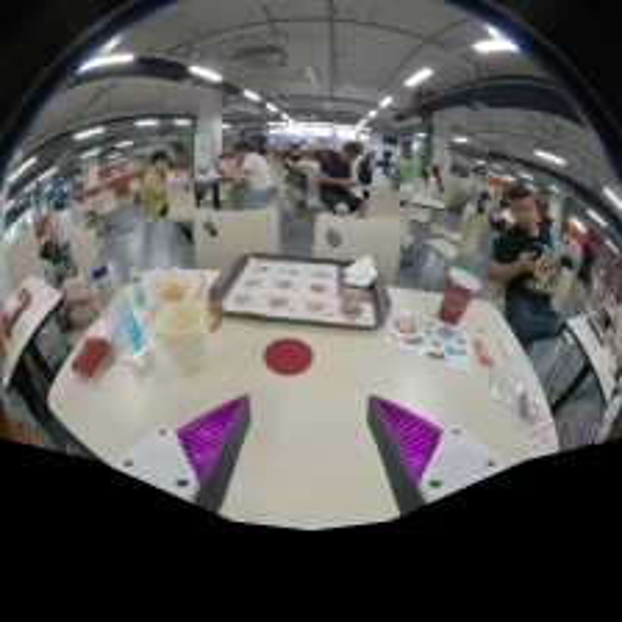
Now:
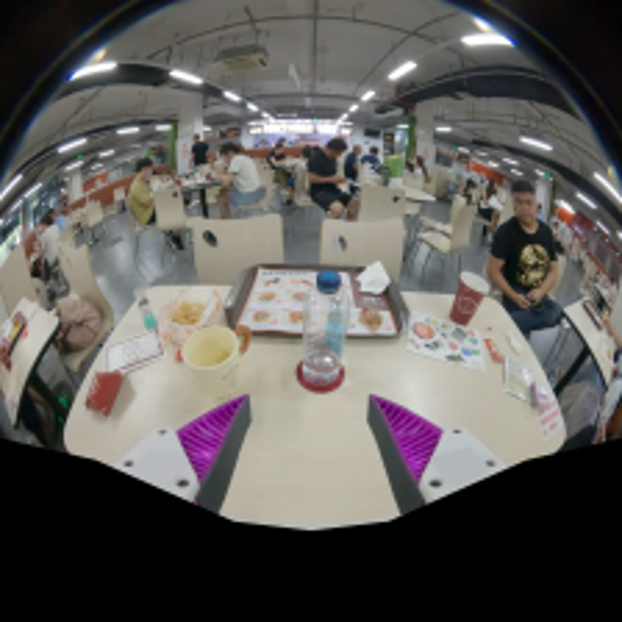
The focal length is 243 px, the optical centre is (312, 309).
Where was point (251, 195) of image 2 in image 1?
[262, 193]
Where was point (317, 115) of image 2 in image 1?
[337, 119]
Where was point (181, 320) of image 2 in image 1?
[169, 298]
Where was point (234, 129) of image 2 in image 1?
[253, 128]
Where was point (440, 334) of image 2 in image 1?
[423, 331]
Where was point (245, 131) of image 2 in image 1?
[265, 131]
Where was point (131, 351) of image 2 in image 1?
[120, 323]
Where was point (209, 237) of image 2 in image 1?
[209, 227]
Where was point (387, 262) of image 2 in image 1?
[382, 260]
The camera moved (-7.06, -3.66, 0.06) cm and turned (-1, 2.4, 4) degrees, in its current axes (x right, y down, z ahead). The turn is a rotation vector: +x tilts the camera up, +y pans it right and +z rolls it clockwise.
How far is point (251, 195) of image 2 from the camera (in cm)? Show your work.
In image 1: (262, 193)
Lens distortion: too large to triangulate
Depth ≈ 248.8 cm
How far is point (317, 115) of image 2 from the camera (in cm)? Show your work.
In image 1: (337, 119)
Lens distortion: too large to triangulate
Depth ≈ 532.3 cm
